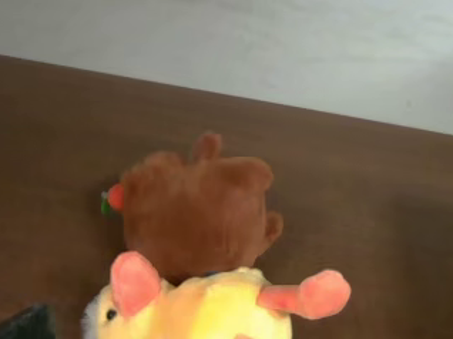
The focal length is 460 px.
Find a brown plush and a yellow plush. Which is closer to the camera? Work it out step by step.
Brown plush: pixel (202, 228), depth ≈ 29.0 cm
Yellow plush: pixel (202, 334), depth ≈ 21.9 cm
Compare the depths: 21.9 < 29.0
Answer: yellow plush
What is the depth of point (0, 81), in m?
0.55
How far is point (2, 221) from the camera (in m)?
0.35
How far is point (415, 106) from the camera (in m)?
0.62
